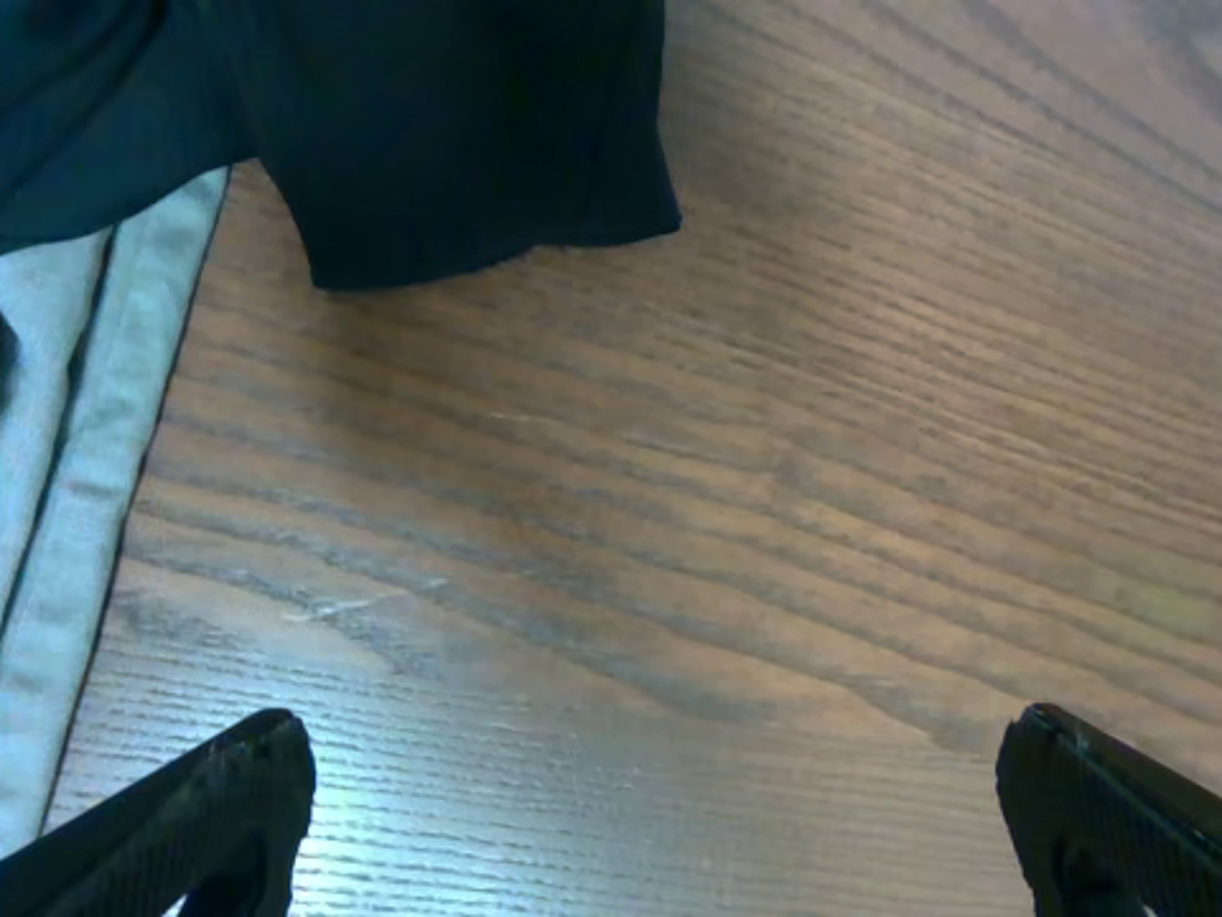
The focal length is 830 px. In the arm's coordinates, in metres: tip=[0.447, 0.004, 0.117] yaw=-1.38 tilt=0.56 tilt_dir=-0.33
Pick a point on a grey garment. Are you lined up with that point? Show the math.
Grey garment: at (6, 378)
Going straight down, the gripper lands at: (510, 598)
Error right in the image ≈ -0.105 m
Error up in the image ≈ 0.050 m
Image right, in the arm's axes = (cos(yaw), sin(yaw)) = (cos(-1.38), sin(-1.38)) = (0.190, -0.982)
Image up, in the arm's axes = (-sin(yaw), cos(yaw)) = (0.982, 0.190)
Move = error right · image right + error up · image up = -0.105 · (0.190, -0.982) + 0.050 · (0.982, 0.190) = (0.029, 0.113) m
Target = tip + move = (0.447, 0.004) + (0.029, 0.113) = (0.476, 0.117) m
Length of the move = √(0.029² + 0.113²) = 0.117 m
Lined up (within 0.02 m)? 0.117 ≥ 0.02, so no
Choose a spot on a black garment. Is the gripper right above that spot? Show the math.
Black garment: at (441, 118)
Going straight down, the gripper lands at: (510, 598)
Error right in the image ≈ -0.022 m
Error up in the image ≈ 0.110 m
Image right, in the arm's axes = (cos(yaw), sin(yaw)) = (cos(-1.38), sin(-1.38)) = (0.190, -0.982)
Image up, in the arm's axes = (-sin(yaw), cos(yaw)) = (0.982, 0.190)
Move = error right · image right + error up · image up = -0.022 · (0.190, -0.982) + 0.110 · (0.982, 0.190) = (0.104, 0.043) m
Target = tip + move = (0.447, 0.004) + (0.104, 0.043) = (0.551, 0.047) m
Length of the move = √(0.104² + 0.043²) = 0.113 m
Lined up (within 0.02 m)? 0.113 ≥ 0.02, so no
